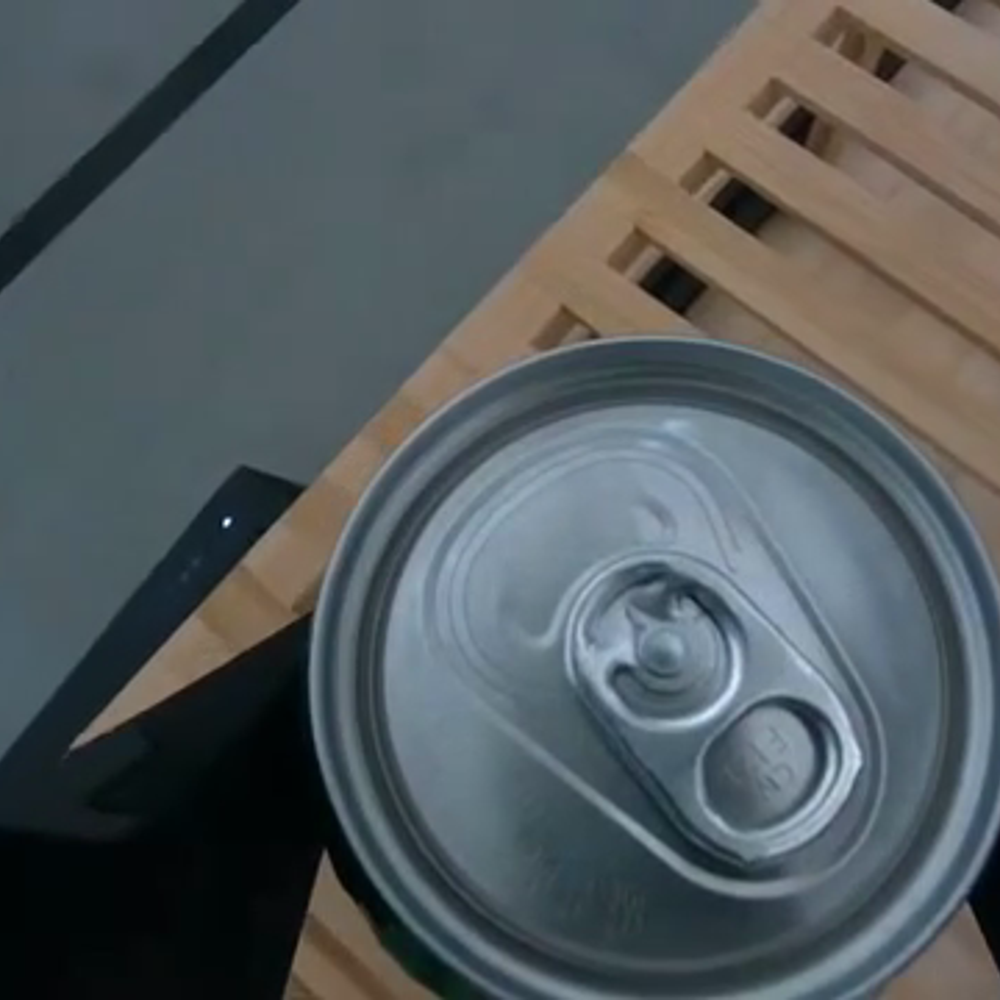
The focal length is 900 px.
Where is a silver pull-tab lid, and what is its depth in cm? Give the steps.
Pixel: (715, 706)
Edges: (586, 585), (824, 823)
Size in the image = √((824 − 586)² + (823 − 585)²) = 337 px
Real size ≈ 2.5 cm
Depth = focal length × real size ÷ size in the image = 900 × 2.5 ÷ 337 = 6.7 cm
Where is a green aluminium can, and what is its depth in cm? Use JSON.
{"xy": [665, 668], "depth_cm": 6.9}
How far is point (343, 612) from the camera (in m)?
0.074
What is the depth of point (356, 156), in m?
1.341
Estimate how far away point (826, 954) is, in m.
0.066
